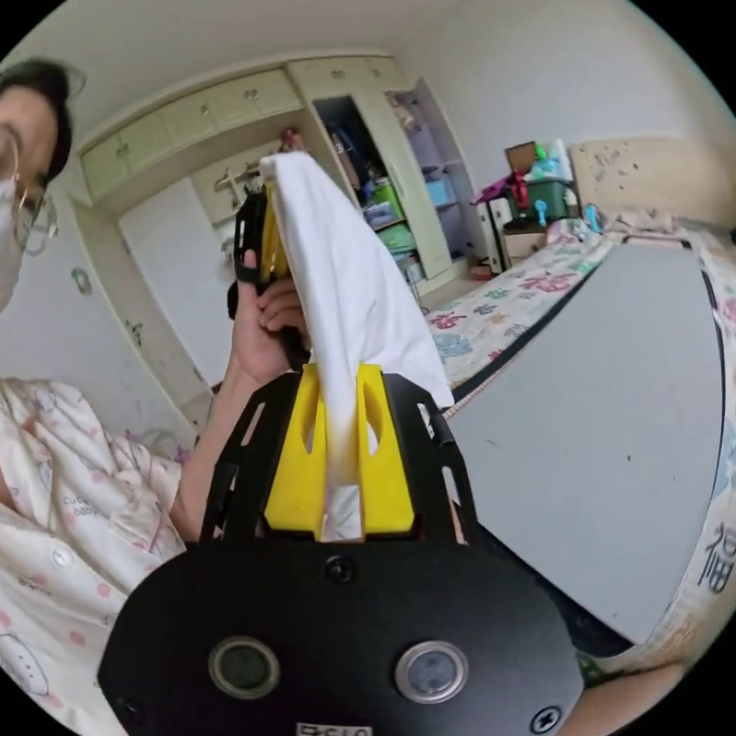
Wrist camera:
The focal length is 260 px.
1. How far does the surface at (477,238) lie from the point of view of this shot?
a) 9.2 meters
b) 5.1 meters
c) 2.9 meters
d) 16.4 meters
c
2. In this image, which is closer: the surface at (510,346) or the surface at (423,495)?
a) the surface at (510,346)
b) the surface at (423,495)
b
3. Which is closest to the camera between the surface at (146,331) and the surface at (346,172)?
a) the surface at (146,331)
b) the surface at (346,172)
a
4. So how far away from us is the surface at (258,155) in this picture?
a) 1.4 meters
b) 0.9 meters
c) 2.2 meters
c
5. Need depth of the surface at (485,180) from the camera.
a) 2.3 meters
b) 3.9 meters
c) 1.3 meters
a
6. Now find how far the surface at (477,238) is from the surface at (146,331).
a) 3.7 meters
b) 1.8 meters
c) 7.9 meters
a
